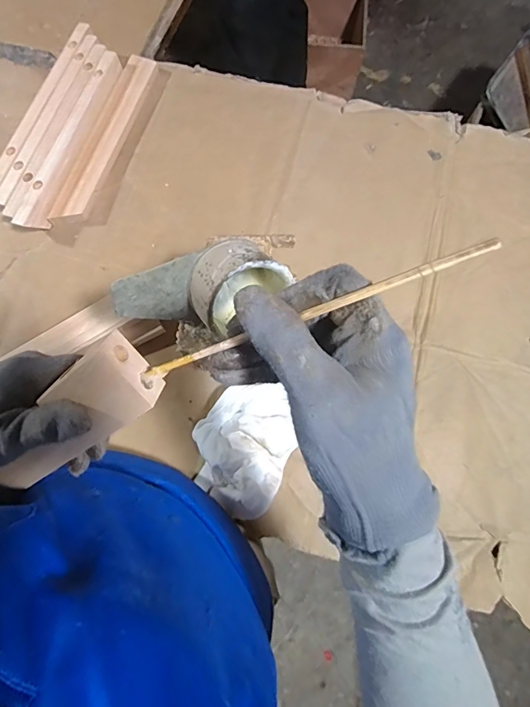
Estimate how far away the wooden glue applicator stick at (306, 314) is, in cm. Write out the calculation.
Edges: (143, 377), (500, 243)
Physical span ≈ 18.1 cm
Span in the image = √((500 − 143)² + (377 − 243)²) = 381 px
Focal length ≈ 410 px
Distance from the camera = focal length × physical span ÷ span in the image = 410 × 18.1 ÷ 381 = 19.5 cm
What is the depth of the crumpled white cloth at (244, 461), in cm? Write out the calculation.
Edges: (244, 385), (244, 521)
Physical span ≈ 15.5 cm
Span in the image = 521 − 385 = 136 px
Distance from the camera = focal length × physical span ÷ span in the image = 410 × 15.5 ÷ 136 = 46.7 cm
